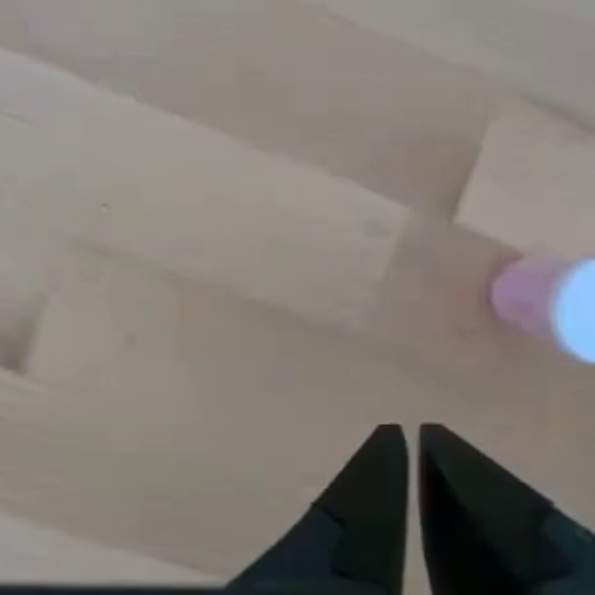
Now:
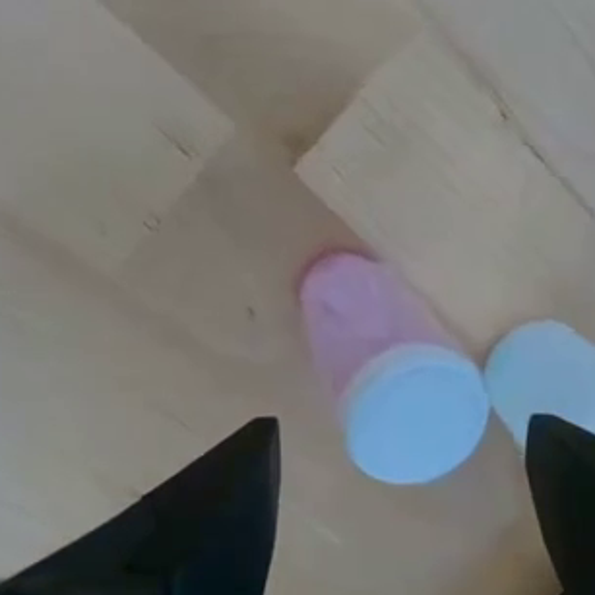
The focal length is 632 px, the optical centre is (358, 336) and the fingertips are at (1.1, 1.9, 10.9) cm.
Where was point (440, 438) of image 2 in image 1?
out of view
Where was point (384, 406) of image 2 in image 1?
[577, 302]
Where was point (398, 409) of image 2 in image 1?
[588, 303]
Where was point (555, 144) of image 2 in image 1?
out of view
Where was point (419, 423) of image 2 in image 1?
out of view
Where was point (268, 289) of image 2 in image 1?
[467, 308]
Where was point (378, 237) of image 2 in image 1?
[530, 242]
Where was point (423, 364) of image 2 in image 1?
[592, 266]
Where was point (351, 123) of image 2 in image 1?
[480, 174]
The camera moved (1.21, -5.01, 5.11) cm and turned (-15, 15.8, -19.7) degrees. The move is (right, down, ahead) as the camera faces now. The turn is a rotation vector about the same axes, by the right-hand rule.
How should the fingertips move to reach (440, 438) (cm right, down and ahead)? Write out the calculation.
In image 1: out of view, so can't triangulate
Depth ~ 11.7 cm
Right of the camera = (x - centre x) * depth / focal length = (440 - 358) * 11.7 / 632 = 1.5 cm
Down from the camera = (y - centre y) * depth / focal length = (438 - 336) * 11.7 / 632 = 1.9 cm
From the fingertips = (right, down, depth) - fingertips = (1.5, 1.9, 11.7) - (1.1, 1.9, 10.9) = (0.4, 0.0, 0.8) cm
Would the fingertips close on that exact spot? maybe
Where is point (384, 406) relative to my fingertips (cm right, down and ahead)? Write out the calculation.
In image 1: (577, 302)
Lens distortion: small
Corrected for the turn = (577, 302) rotated by (15, -15.8, 19.7) degrees = (428, 186)
Disparity in y = 186 - 406 = -220 px
Pixels from centre = 186 - 336 = -150 px
Depth = (focal length * move down - pixels from centre * move ahead) / disparity = (632 * (-5.01) - (-150) * 5.11) / (-220) = (-3166.32 - (-766.5)) / (-220) = -2399.82 / (-220) = 10.9 cm
Right of the camera = (x - centre x) * depth / focal length = (384 - 358) * 10.9 / 632 = 0.4 cm
Down from the camera = (y - centre y) * depth / focal length = (406 - 336) * 10.9 / 632 = 1.2 cm
From the fingertips = (right, down, depth) - fingertips = (0.4, 1.2, 10.9) - (1.1, 1.9, 10.9) = (-0.7, -0.7, 0.0) cm
Would the fingertips close on that exact spot? yes
